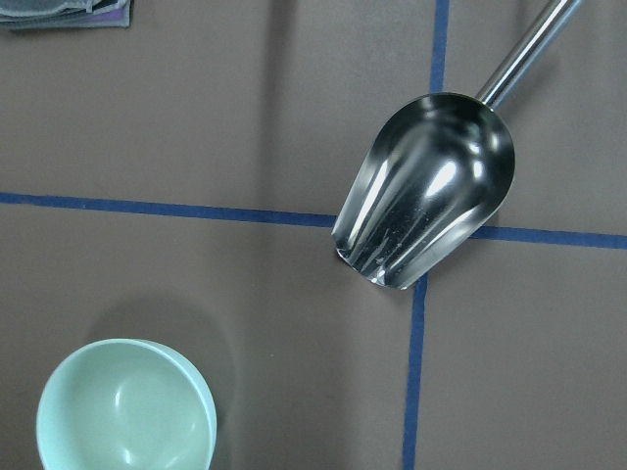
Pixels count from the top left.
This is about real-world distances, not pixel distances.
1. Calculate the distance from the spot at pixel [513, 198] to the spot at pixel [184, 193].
26.3cm.
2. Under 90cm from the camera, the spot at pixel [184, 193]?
Yep.
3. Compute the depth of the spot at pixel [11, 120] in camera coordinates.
40.8cm.
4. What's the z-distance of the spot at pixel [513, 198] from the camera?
34.1cm.
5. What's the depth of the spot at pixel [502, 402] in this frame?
34.0cm.
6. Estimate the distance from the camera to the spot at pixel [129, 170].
39.0cm.
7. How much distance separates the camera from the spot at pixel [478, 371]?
34.3cm.
